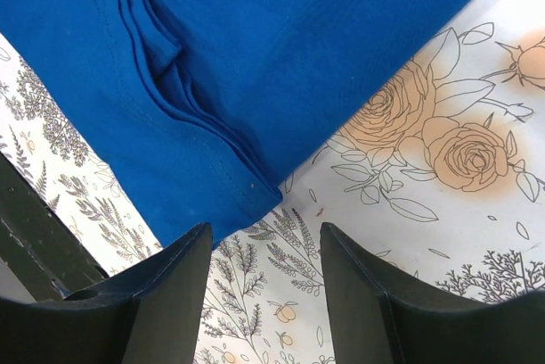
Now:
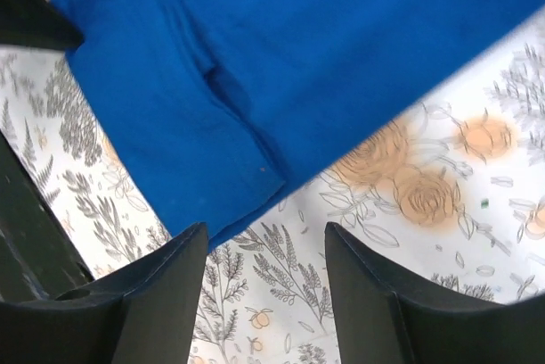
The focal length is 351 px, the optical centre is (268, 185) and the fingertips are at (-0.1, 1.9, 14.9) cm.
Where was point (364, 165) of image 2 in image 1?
[381, 124]
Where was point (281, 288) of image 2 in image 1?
[303, 279]
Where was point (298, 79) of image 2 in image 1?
[277, 28]
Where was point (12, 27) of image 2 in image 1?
out of view
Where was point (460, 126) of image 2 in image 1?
[510, 48]
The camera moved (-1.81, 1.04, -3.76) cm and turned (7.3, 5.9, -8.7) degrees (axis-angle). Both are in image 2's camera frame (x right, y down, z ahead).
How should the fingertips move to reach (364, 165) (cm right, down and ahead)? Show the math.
Match in image 1: (381, 124)
Lens distortion: small
Corrected for the turn = (381, 124) rotated by (-7.3, -5.9, 8.7) degrees = (346, 185)
Shift in y = 185 - 165 = 20 px
Pixels from centre = 185 - 185 = 0 px
Depth = (focal length * move down - pixels from centre * move ahead) / shift = (351 * 1.04 - 0 * (-3.76)) / 20 = (365.04 - 0) / 20 = 365.04 / 20 = 18.3 cm
Right of the camera = (x - centre x) * depth / focal length = (364 - 268) * 18.3 / 351 = 5.0 cm
Down from the camera = (y - centre y) * depth / focal length = (165 - 185) * 18.3 / 351 = -1.0 cm
Offset = (right, down, depth) - fingertips = (5.0, -1.0, 18.3) - (-0.1, 1.9, 14.9) = (5.1, -2.9, 3.4) cm
Would closing now pinch that exact spot? no
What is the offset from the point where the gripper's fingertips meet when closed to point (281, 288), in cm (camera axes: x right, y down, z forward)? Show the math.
Match in image 1: (303, 279)
Lens distortion: small
Corrected for the turn = (303, 279) rotated by (-7.3, -5.9, 8.7) degrees = (249, 330)
Shift in y = 330 - 288 = 42 px
Pixels from centre = 330 - 185 = 145 px
Depth = (focal length * move down - pixels from centre * move ahead) / shift = (351 * 1.04 - 145 * (-3.76)) / 42 = (365.04 - (-545.2)) / 42 = 910.24 / 42 = 21.7 cm
Right of the camera = (x - centre x) * depth / focal length = (281 - 268) * 21.7 / 351 = 0.8 cm
Down from the camera = (y - centre y) * depth / focal length = (288 - 185) * 21.7 / 351 = 6.4 cm
Offset = (right, down, depth) - fingertips = (0.8, 6.4, 21.7) - (-0.1, 1.9, 14.9) = (0.9, 4.5, 6.8) cm
Would closing now pinch that exact spot? no
